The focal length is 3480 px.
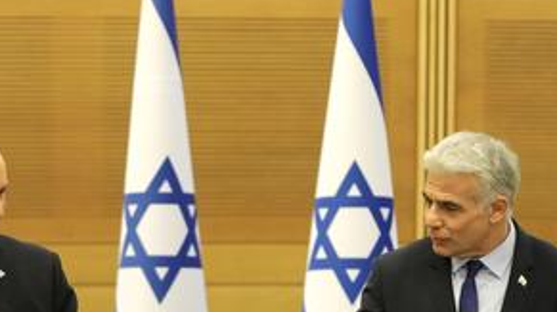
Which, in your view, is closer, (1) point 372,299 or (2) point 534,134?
(1) point 372,299

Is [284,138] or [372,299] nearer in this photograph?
[372,299]

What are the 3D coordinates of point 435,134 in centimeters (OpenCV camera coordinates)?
(58, -8, 1296)

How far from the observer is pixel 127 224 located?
1116 centimetres

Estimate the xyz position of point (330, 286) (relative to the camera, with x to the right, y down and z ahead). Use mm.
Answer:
(165, 416, 11124)

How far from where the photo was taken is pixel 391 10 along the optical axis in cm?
1305

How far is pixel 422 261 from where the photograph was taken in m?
7.11

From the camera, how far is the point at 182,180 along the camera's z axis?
11.2 metres

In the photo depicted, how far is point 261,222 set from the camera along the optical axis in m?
13.1

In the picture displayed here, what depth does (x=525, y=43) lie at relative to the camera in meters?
13.0

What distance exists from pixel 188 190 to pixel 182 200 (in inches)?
2.3

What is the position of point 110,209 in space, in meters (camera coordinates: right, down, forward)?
(-0.63, 0.20, 13.01)

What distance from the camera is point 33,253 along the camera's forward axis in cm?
752

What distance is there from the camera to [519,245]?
23.3 ft

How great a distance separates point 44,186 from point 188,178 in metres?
1.85

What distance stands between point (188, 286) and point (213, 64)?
2091 millimetres

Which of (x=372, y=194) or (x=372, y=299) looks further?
(x=372, y=194)

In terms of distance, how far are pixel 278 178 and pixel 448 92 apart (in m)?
0.72

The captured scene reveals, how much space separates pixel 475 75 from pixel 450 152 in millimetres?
6047

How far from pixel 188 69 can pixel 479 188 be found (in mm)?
6287

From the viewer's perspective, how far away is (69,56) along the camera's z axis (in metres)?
13.0
